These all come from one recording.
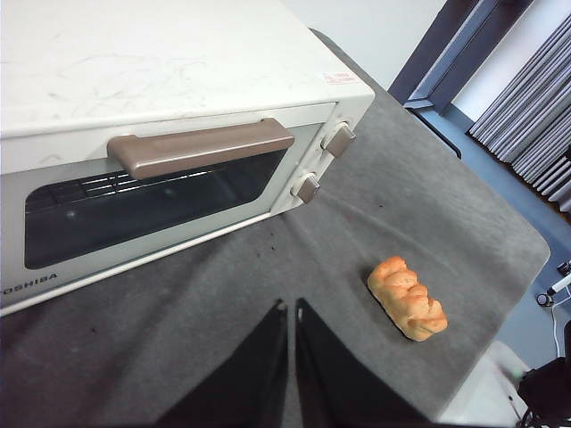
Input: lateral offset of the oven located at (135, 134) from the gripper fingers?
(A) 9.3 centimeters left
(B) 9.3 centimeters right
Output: (A) 9.3 centimeters left
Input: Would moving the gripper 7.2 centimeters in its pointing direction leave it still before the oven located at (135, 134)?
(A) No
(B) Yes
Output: (B) Yes
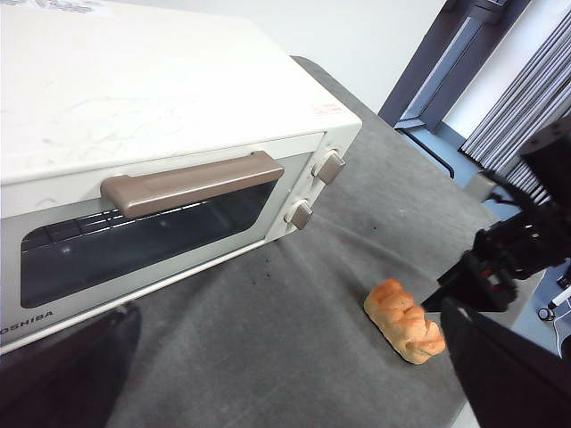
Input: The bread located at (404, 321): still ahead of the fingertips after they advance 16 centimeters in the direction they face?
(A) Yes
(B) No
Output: (A) Yes
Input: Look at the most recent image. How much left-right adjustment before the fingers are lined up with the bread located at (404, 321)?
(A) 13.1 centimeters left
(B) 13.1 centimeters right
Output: (B) 13.1 centimeters right
